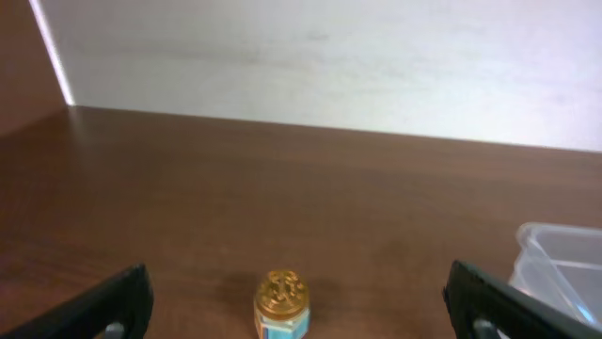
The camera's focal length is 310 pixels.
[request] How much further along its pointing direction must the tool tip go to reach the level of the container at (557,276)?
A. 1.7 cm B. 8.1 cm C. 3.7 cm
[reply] B.
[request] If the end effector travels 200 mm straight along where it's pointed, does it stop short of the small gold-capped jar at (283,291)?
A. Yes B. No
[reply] B.
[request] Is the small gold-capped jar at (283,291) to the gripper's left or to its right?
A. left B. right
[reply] A.
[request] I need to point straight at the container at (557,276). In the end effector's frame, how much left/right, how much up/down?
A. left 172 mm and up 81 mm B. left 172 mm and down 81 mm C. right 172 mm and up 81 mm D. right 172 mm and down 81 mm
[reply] D.
